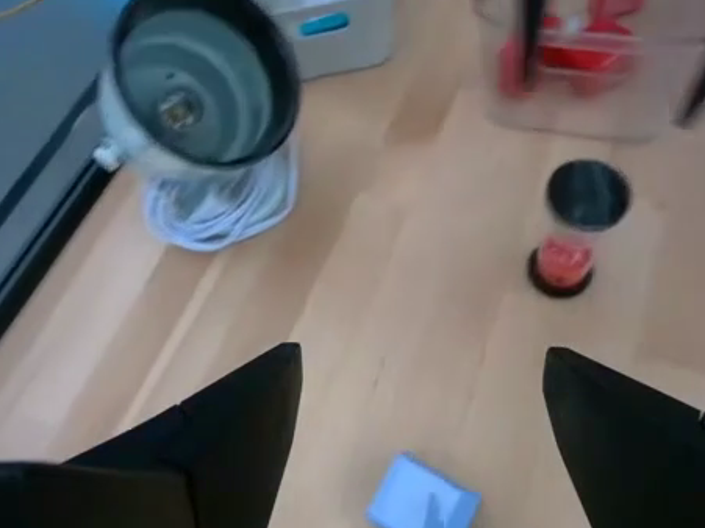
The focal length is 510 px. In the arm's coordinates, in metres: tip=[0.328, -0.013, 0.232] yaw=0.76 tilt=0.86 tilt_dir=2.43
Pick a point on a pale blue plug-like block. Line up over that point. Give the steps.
Pale blue plug-like block: at (422, 503)
Where the gripper would land: (435, 488)
Gap right in the image ≈ -0.008 m
Gap up in the image ≈ -0.008 m
Image right, in the arm's axes = (cos(yaw), sin(yaw)) = (cos(0.76), sin(0.76)) = (0.725, 0.689)
Image up, in the arm's axes = (-sin(yaw), cos(yaw)) = (-0.689, 0.725)
Move = gap right * image right + gap up * image up = -0.008 * (0.725, 0.689) + (-0.008) * (-0.689, 0.725) = (0.000, -0.011) m
New position = tip + move = (0.328, -0.013) + (0.000, -0.011) = (0.328, -0.024) m
Distance to move = sqrt(0.000^2 + (-0.011)^2) = 0.011 m
Lined up already (within 0.02 m)? 0.011 < 0.02, so yes
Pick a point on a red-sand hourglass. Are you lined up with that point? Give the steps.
Red-sand hourglass: at (580, 227)
Where the gripper would land: (435, 488)
Gap right in the image ≈ 0.087 m
Gap up in the image ≈ 0.122 m
Image right, in the arm's axes = (cos(yaw), sin(yaw)) = (cos(0.76), sin(0.76)) = (0.725, 0.689)
Image up, in the arm's axes = (-sin(yaw), cos(yaw)) = (-0.689, 0.725)
Move = gap right * image right + gap up * image up = 0.087 * (0.725, 0.689) + 0.122 * (-0.689, 0.725) = (-0.021, 0.148) m
New position = tip + move = (0.328, -0.013) + (-0.021, 0.148) = (0.307, 0.135) m
Distance to move = sqrt((-0.021)^2 + 0.148^2) = 0.149 m
Lined up (within 0.02 m)? 0.149 >= 0.02, so no
